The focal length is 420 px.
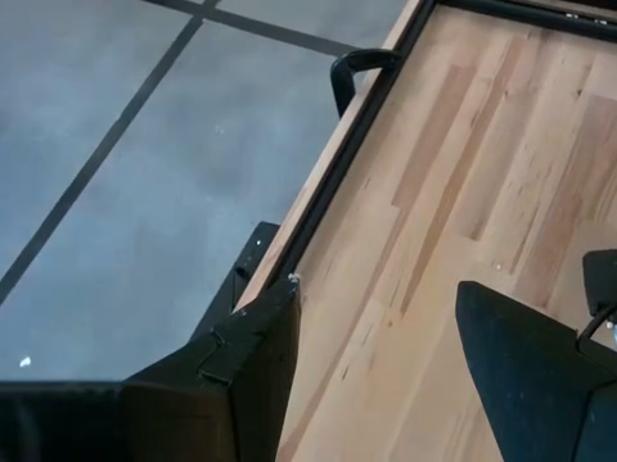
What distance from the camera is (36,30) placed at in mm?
2269

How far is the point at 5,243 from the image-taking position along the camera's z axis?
1.788 m

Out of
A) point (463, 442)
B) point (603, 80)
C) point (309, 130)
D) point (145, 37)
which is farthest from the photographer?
point (145, 37)

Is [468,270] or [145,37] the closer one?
[468,270]

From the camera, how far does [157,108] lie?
1.875 meters

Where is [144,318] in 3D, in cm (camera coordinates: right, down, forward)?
(-57.4, 31.1, 151.0)

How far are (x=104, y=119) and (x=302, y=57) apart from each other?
924 mm

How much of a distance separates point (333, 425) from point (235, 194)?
4.145ft

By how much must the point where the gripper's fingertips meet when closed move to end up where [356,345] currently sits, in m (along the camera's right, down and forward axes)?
(0.035, 0.108, 0.352)

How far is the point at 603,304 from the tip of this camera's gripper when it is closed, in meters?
0.314

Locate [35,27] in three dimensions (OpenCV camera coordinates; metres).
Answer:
(-1.419, -1.063, 2.281)

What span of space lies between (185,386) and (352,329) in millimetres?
423

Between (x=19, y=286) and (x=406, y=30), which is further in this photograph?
(x=19, y=286)

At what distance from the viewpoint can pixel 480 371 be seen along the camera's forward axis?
0.090 metres

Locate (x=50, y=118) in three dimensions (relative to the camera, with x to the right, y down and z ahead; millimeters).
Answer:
(-1181, -517, 2004)

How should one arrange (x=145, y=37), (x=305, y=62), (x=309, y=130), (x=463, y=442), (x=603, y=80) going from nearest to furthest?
1. (x=463, y=442)
2. (x=603, y=80)
3. (x=309, y=130)
4. (x=305, y=62)
5. (x=145, y=37)

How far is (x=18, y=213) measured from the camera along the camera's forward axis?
6.010 feet

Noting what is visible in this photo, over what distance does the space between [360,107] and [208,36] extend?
5.508ft

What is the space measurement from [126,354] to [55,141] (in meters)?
1.071

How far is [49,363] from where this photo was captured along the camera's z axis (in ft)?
5.029

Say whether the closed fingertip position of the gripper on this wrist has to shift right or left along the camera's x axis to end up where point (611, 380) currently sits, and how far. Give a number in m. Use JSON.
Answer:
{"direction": "right", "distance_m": 0.024}

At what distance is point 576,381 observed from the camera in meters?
0.057

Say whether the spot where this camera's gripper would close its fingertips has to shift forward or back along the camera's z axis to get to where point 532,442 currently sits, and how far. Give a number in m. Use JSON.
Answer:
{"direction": "back", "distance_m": 0.039}

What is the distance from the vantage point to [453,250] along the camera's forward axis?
47.3cm

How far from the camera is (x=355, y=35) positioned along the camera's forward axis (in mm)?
1774

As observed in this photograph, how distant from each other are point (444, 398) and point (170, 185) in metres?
1.498

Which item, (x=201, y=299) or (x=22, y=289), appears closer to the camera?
(x=201, y=299)
